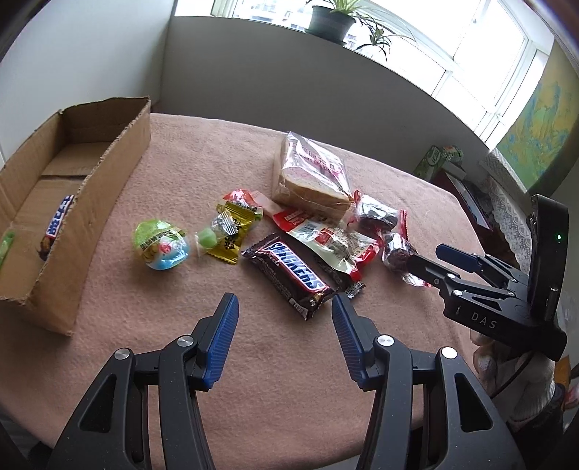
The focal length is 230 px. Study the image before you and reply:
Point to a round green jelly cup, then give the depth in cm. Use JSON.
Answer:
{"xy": [161, 245], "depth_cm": 14.1}

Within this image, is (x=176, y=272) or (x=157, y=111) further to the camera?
(x=157, y=111)

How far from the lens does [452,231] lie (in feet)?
1.13

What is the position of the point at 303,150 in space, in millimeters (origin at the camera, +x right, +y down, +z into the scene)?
(17, -97, 244)

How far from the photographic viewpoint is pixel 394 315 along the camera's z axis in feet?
0.62

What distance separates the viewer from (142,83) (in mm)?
422

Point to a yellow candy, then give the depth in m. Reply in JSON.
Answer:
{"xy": [242, 226], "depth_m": 0.181}

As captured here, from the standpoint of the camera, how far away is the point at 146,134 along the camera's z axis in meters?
0.21

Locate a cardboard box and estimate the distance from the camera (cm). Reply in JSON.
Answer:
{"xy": [106, 201], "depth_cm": 14.5}

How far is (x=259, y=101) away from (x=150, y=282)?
0.71 metres

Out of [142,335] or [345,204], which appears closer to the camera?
[142,335]

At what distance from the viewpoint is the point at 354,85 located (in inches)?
24.39

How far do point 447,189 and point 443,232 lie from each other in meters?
0.58

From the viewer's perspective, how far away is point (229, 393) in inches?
4.48

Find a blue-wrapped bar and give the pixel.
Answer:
[58,222]

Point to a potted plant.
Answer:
[333, 15]

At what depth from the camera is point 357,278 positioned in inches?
7.31

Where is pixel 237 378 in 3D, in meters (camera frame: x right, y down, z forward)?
(-0.034, 0.093, 0.122)

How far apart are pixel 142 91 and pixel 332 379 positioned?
755 millimetres

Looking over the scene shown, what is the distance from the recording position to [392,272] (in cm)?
22.5

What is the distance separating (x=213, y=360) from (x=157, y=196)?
177 mm

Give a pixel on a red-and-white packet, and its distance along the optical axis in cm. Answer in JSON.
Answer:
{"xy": [326, 239], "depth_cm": 20.4}

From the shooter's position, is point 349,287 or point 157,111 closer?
point 349,287
